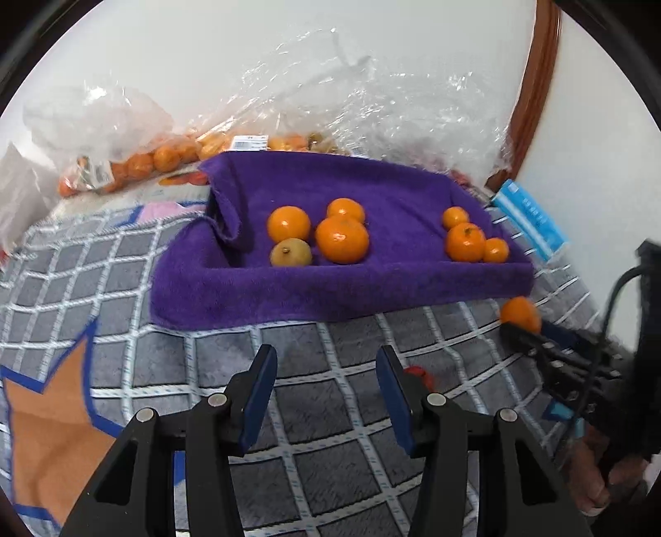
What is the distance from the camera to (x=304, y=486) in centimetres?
9.1

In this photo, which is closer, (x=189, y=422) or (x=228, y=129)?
(x=189, y=422)

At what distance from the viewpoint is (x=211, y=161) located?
227mm

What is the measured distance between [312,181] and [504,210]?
13.47 inches

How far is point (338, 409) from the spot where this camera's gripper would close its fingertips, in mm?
32

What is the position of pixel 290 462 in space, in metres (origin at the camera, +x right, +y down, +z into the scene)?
(-0.017, 0.083, 0.098)

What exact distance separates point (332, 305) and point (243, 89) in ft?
1.05

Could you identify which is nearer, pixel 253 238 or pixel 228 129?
pixel 253 238

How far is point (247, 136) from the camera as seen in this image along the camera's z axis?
0.29 m

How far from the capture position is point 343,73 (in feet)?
0.95

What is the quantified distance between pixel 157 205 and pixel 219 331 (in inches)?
6.92

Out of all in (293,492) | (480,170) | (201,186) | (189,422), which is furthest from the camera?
(480,170)

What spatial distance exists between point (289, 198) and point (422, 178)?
0.667 feet

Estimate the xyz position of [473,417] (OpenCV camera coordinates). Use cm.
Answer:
(5.0, 4.4, 6.7)

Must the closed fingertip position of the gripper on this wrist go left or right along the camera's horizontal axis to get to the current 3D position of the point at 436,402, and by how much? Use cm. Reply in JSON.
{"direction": "right", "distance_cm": 3.7}

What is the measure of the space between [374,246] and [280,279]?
11.4cm

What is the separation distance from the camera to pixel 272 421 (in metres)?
0.11

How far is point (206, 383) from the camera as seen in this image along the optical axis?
11.8cm

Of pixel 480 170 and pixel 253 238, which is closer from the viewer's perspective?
pixel 253 238

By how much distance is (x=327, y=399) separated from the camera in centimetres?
12.7

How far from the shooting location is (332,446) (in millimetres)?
110

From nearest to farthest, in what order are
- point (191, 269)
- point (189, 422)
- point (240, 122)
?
point (189, 422), point (191, 269), point (240, 122)

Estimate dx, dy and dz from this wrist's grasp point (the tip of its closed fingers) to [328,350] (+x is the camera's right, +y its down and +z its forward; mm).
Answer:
(1, 3, 19)

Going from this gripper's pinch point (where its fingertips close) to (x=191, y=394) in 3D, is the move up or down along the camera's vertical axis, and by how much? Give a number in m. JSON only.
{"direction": "down", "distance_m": 0.020}

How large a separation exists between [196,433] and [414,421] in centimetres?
6.6

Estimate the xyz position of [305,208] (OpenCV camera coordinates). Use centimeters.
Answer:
(-2.1, -7.9, 24.6)

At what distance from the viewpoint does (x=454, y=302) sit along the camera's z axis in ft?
0.65
